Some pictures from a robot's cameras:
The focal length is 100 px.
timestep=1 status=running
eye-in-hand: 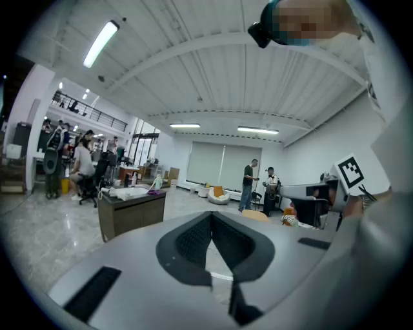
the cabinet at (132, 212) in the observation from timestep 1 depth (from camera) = 0.80 m
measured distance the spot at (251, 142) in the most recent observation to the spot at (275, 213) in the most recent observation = 3.14 m
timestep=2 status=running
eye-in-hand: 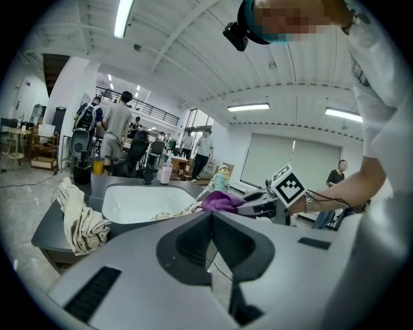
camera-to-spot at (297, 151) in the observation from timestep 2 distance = 2.72 m
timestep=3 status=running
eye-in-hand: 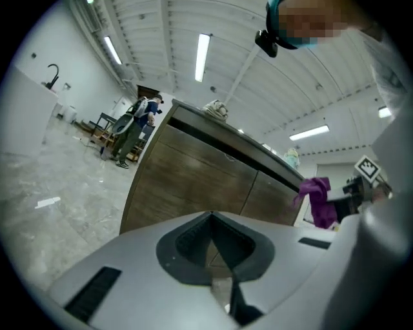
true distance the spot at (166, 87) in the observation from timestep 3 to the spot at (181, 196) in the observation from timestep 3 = 4.13 m
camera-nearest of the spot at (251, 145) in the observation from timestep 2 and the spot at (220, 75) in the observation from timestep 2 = The spot at (220, 75) in the observation from timestep 2
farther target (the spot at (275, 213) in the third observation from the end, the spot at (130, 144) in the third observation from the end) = The spot at (130, 144) in the third observation from the end
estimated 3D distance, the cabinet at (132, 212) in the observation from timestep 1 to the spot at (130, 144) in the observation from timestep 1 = 6.60 m
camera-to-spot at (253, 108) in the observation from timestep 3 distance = 2.49 m
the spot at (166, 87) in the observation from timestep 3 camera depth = 2.87 m
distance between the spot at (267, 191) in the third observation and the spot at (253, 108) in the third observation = 2.98 m
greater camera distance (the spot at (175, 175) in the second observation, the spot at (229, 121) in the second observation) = The spot at (229, 121) in the second observation
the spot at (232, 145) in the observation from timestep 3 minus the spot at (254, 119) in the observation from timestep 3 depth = -2.61 m
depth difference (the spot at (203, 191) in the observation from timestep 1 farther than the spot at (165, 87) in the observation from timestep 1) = 2.21 m
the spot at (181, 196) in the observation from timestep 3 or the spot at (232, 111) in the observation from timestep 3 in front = The spot at (181, 196) in the observation from timestep 3
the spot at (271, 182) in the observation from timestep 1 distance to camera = 2.66 m
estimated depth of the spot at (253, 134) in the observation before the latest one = 3.90 m
